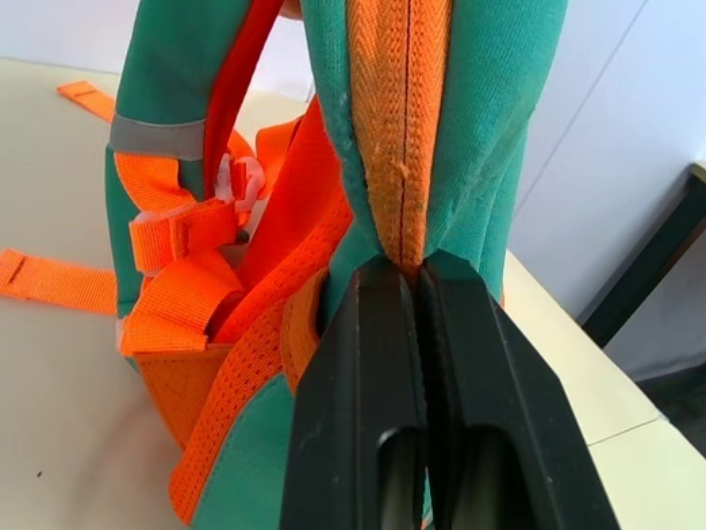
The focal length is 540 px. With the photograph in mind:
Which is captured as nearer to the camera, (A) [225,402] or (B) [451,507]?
(B) [451,507]

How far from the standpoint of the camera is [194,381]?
0.16m

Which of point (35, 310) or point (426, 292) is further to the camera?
point (35, 310)

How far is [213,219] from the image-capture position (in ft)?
0.63

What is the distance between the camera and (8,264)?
0.26 metres

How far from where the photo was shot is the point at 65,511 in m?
0.19

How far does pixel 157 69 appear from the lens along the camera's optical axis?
0.16m

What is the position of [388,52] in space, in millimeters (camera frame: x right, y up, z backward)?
(5, 31, -76)

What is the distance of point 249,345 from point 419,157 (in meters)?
0.07

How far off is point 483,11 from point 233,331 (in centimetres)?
10.8

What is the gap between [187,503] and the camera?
0.526 feet

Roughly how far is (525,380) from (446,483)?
16mm

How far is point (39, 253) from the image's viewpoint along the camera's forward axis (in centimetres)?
27.7

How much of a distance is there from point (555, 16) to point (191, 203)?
14.2cm

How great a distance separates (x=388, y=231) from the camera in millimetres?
82

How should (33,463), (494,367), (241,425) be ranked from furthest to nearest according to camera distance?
1. (33,463)
2. (241,425)
3. (494,367)

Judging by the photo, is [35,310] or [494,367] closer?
[494,367]

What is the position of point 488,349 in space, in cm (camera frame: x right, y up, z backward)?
(1.7, -1.0, -6.6)

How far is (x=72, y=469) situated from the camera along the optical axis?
7.76 inches

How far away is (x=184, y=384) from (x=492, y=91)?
128mm

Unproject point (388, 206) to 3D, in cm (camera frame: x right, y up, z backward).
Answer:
(0.5, 0.9, -8.1)

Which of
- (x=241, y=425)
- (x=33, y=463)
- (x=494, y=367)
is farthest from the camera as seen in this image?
(x=33, y=463)

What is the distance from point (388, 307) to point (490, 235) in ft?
0.12
